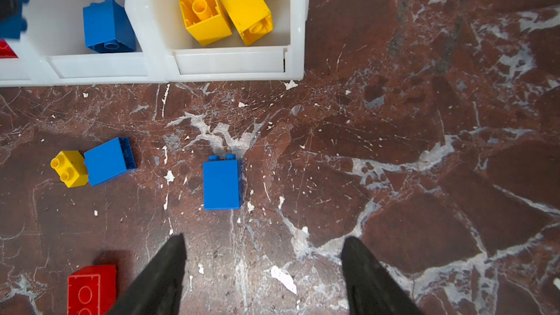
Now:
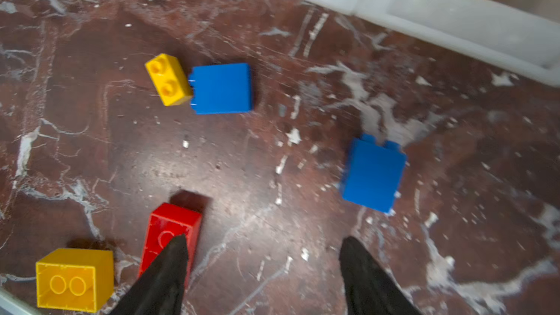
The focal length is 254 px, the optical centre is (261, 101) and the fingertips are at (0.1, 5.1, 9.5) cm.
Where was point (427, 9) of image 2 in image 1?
[200, 65]
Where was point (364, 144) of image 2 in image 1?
[208, 164]
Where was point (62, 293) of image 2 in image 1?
out of view
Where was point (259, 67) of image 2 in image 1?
[134, 135]
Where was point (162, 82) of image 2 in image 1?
[62, 171]
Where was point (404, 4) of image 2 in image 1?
[186, 67]
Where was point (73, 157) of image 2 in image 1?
[15, 257]
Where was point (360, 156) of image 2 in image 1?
[206, 174]
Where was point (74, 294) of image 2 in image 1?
out of view
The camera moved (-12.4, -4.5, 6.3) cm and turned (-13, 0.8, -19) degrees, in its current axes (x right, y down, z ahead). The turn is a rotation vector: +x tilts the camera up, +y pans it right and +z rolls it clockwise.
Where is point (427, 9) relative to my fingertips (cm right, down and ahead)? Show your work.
Match in image 1: (200, 65)
Lens distortion: small
With the camera's turn undone = (200, 65) rotated by (13, -0.8, 19) degrees = (218, -16)
Shift in x = 218 - 427 = -209 px
Pixels from centre = 218 - 261 = -43 px
Depth = (focal length * move right - pixels from centre * move ahead) / shift = (254 * (-12.4) - (-43) * 6.3) / (-209) = (-3149.6 - (-270.9)) / (-209) = -2878.7 / (-209) = 13.8 cm
Right of the camera ≈ 9.0 cm
Down from the camera ≈ -4.6 cm
From the fingertips = (right, down, depth) - fingertips = (9.0, -4.6, 13.8) - (0.1, 5.1, 9.5) = (8.9, -9.7, 4.3) cm
Between the fingers? no
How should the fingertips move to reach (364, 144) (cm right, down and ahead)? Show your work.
Match in image 1: (208, 164)
Lens distortion: small
With the camera's turn undone = (208, 164) rotated by (13, -0.8, 19) degrees = (198, 86)
Shift in x = 198 - 364 = -166 px
Pixels from centre = 198 - 261 = -63 px
Depth = (focal length * move right - pixels from centre * move ahead) / shift = (254 * (-12.4) - (-63) * 6.3) / (-166) = (-3149.6 - (-396.9)) / (-166) = -2752.7 / (-166) = 16.6 cm
Right of the camera = (x - centre x) * depth / focal length = (364 - 261) * 16.6 / 254 = 6.7 cm
Down from the camera = (y - centre y) * depth / focal length = (144 - 101) * 16.6 / 254 = 2.8 cm
From the fingertips = (right, down, depth) - fingertips = (6.7, 2.8, 16.6) - (0.1, 5.1, 9.5) = (6.6, -2.3, 7.1) cm
Between the fingers? no
